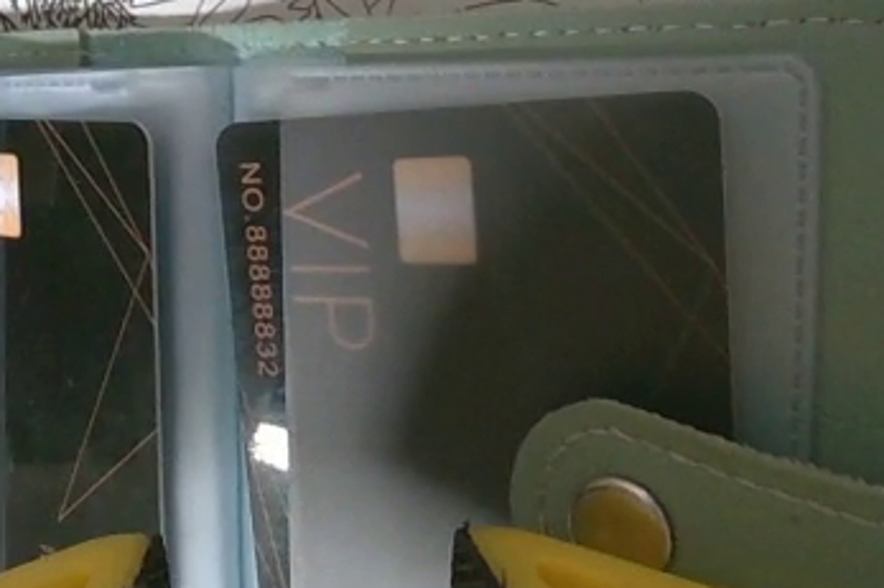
To line up with the thin credit card at <454, 273>, should the gripper sidestep left or right?
Answer:
right
in the frame, does the card holder at <844, 98> sit left or right of the thin credit card at <454, 273>?
Answer:
right
If the card holder at <844, 98> were slid to the thin credit card at <454, 273>, which way would it move in the image, down or up?
Answer:
down
